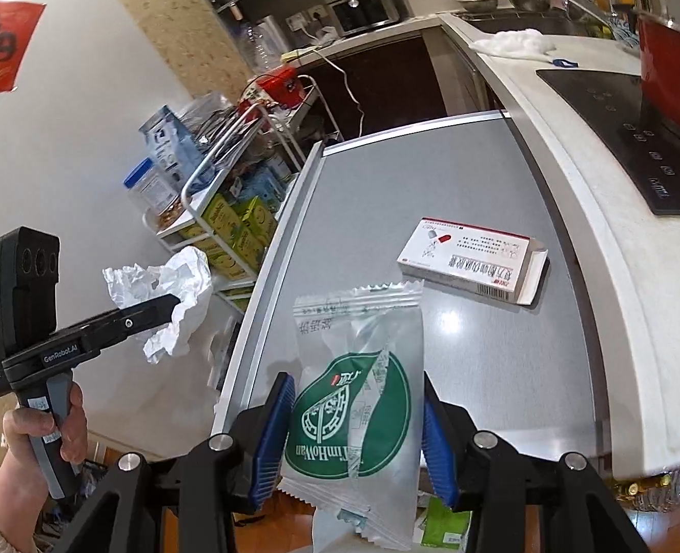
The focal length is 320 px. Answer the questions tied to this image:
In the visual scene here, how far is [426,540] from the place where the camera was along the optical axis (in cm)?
45.6

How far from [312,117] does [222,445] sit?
4.680ft

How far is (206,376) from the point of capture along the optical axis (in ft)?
2.738

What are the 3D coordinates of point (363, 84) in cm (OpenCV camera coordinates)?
(9.7, -87.6, 124.5)

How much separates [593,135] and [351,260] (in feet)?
1.012

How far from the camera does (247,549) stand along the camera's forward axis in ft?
2.595

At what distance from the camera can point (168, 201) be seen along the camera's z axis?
0.663 m

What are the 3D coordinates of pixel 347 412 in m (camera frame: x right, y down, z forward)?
(0.002, 0.040, 0.087)

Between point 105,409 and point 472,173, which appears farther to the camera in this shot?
point 105,409

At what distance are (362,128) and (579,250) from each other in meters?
1.461

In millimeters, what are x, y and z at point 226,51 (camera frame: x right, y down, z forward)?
(-513, -1026, 1087)

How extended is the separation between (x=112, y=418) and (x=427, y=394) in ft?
2.530

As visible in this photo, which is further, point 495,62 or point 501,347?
point 495,62

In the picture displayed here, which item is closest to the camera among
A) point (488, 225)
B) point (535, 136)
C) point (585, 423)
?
point (585, 423)

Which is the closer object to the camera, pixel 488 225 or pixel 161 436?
pixel 488 225

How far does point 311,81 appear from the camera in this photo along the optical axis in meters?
1.206

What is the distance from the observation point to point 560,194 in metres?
0.200

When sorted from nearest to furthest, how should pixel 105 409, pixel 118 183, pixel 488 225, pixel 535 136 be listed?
pixel 535 136 < pixel 488 225 < pixel 105 409 < pixel 118 183

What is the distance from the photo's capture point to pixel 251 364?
14.01 inches

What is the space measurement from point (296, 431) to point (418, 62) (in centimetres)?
147.9

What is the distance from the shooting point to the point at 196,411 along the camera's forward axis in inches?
30.42

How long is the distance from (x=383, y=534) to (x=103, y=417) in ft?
2.431

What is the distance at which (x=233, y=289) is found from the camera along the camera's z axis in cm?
88.7
